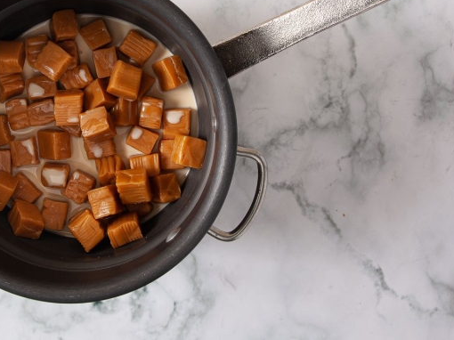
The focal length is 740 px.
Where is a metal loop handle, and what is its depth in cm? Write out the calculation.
Position in the image: (255, 201)
Endpoints: (231, 240), (262, 156)
Span in the image = √((262 - 231)² + (240 - 156)²) = 90 px
Real span ≈ 5.7 cm
Depth = focal length × real span / span in the image = 740 × 5.7 / 90 = 46.9 cm
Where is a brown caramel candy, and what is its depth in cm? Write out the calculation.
Position in the image: (86, 230)
Endpoints: (78, 213), (94, 246)
Span in the image = √((94 - 78)² + (246 - 213)²) = 37 px
Real span ≈ 2.4 cm
Depth = focal length × real span / span in the image = 740 × 2.4 / 37 = 48.0 cm
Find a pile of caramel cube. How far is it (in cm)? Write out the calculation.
Position in the image: (88, 120)
Endpoints: (52, 15), (118, 246)
Span in the image = √((118 - 52)² + (246 - 15)²) = 240 px
Real span ≈ 15.9 cm
Depth = focal length × real span / span in the image = 740 × 15.9 / 240 = 49.0 cm
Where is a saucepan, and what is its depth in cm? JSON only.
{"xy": [206, 66], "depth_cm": 42.7}
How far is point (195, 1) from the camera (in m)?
0.530
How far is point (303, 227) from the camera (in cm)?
53.6
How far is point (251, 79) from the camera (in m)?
0.530
